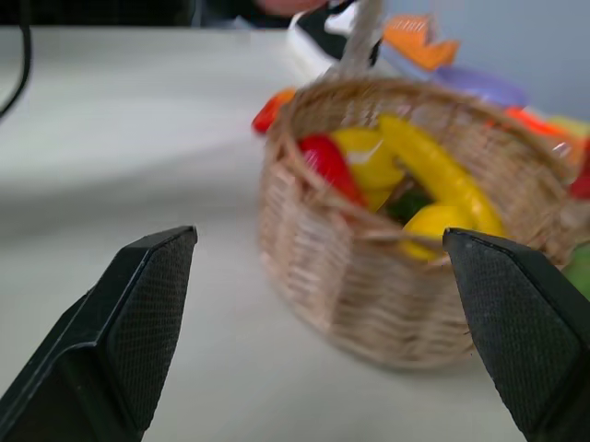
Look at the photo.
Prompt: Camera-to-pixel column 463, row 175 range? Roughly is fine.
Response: 26 centimeters

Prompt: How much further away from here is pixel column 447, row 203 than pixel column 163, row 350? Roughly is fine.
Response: 19 centimeters

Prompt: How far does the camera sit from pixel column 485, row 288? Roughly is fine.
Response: 8 centimeters

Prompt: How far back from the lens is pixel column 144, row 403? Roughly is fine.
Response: 7 centimeters

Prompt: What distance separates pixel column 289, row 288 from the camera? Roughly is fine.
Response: 23 centimeters

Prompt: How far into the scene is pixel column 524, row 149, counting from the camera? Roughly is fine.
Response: 26 centimeters

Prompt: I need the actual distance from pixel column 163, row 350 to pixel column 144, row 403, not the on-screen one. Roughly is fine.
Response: 1 centimeter

